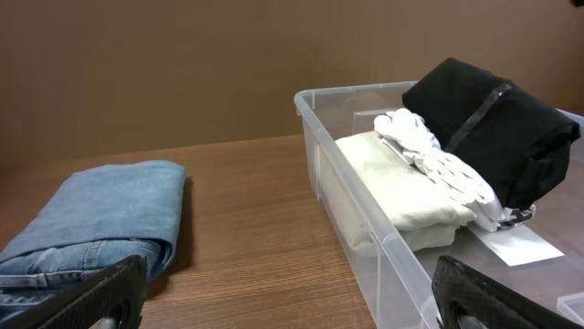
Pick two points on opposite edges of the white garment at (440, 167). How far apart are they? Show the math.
True span ≈ 19.0 cm
Opposite edges: (387, 114), (499, 225)
Span in pixels = √((499 − 387)² + (225 − 114)²) = 158 px
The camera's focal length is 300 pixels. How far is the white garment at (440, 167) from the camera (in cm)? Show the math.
Distance = focal length × true span / span in pixels = 300 × 19.0 / 158 = 36.1 cm
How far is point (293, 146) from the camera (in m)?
0.584
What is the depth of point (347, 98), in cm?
43.8
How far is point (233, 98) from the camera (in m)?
0.576
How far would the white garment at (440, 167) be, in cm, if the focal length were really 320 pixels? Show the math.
Distance = focal length × true span / span in pixels = 320 × 19.0 / 158 = 38.5 cm
